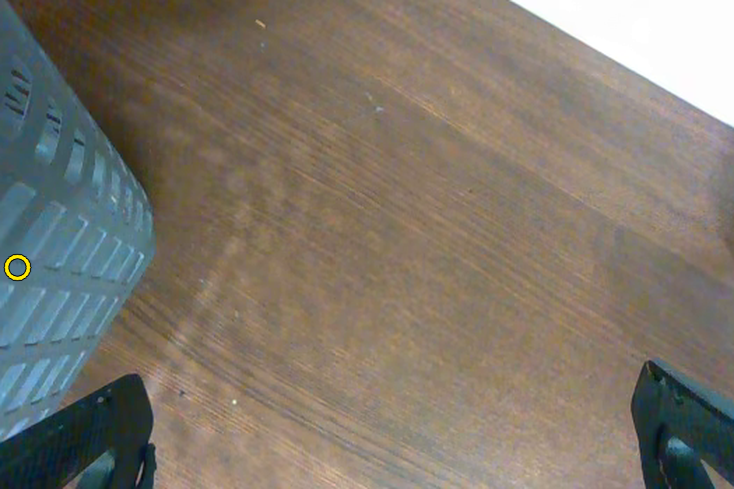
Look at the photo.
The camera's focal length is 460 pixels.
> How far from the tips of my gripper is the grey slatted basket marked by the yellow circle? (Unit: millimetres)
166
